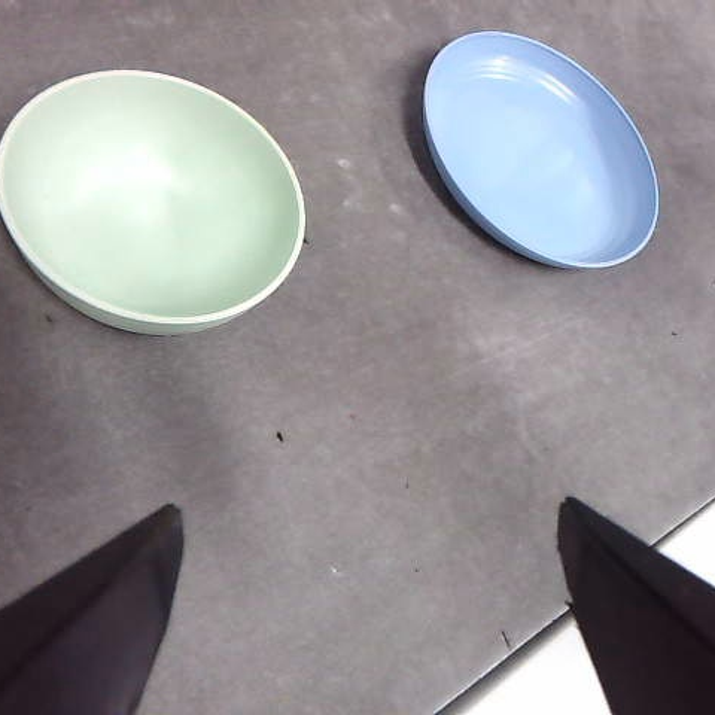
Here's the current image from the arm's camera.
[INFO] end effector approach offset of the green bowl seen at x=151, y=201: 10.3in
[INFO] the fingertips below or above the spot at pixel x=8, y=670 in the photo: above
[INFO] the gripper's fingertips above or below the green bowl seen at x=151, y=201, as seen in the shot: below
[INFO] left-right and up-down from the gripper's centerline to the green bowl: 4.7in to the left; 0.9in up
